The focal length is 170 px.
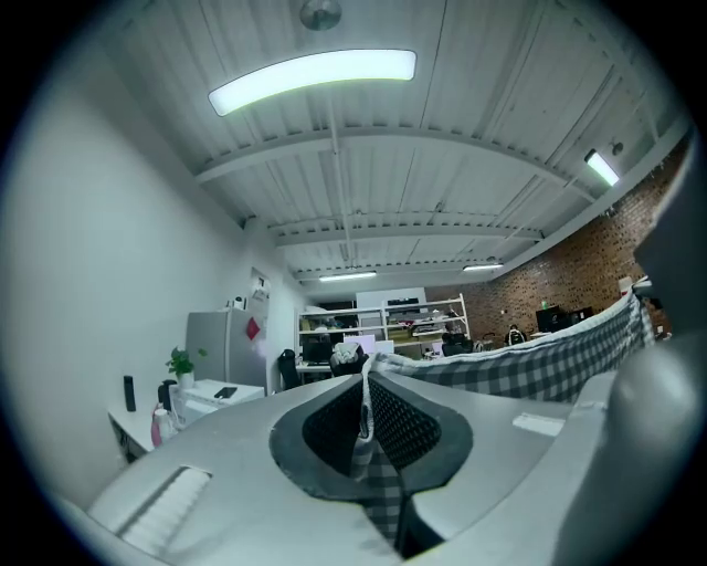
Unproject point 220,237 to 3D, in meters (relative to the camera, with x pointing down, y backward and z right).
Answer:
(-0.550, -1.483, -1.510)

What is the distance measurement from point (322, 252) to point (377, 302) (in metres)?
2.754

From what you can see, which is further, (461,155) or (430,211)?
(430,211)

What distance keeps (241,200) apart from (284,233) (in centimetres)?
85.5

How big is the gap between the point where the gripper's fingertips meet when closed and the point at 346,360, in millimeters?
1765

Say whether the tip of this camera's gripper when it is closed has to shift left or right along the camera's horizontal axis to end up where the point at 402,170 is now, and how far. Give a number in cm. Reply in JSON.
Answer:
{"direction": "right", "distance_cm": 47.6}

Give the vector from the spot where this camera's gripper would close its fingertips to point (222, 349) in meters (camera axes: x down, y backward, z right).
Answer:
(0.399, -0.846, -0.975)

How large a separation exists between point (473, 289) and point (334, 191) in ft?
18.217

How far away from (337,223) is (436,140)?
1659 mm

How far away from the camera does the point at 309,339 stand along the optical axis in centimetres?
364.4

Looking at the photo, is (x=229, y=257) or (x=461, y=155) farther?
(x=229, y=257)

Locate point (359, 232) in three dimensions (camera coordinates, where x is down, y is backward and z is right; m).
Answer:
(-0.832, -2.468, 0.034)

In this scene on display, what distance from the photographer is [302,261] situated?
3.435 metres

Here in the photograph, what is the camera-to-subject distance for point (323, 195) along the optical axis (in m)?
1.812

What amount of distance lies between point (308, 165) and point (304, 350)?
10.089 feet

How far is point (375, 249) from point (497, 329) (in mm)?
4383

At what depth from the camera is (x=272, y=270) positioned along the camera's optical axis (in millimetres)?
2305

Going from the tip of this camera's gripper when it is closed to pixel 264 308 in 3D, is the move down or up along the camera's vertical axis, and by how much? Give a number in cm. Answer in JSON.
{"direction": "down", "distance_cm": 24.1}

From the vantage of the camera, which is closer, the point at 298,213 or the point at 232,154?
the point at 232,154

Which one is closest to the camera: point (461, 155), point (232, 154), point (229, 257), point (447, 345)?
point (232, 154)

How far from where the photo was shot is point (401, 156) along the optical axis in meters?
1.366

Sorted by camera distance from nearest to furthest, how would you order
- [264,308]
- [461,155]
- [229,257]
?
[461,155] → [229,257] → [264,308]

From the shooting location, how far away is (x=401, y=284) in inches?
166.00

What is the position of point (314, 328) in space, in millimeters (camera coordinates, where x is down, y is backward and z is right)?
(983, -3742, -1005)

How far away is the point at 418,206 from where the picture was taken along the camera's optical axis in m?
2.055

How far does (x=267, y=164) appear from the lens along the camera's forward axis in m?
1.310

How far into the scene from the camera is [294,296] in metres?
3.668
